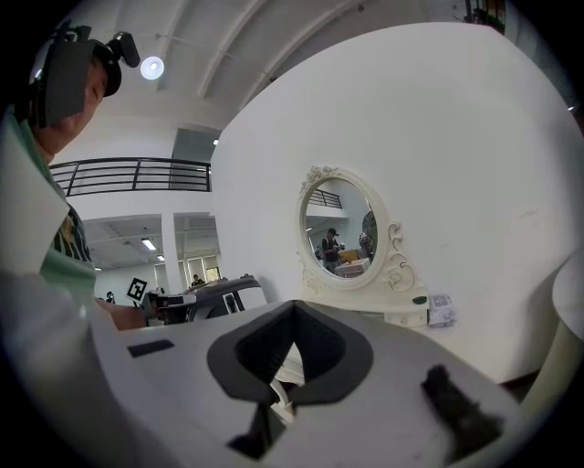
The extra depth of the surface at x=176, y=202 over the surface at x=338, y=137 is 141.0 centimeters.
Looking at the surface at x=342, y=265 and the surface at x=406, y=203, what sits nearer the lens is the surface at x=406, y=203.
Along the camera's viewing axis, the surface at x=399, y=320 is 40.5 centimeters out.
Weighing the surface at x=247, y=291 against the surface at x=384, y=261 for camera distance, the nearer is the surface at x=384, y=261.
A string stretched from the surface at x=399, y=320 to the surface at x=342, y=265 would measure 40.0 centimeters.
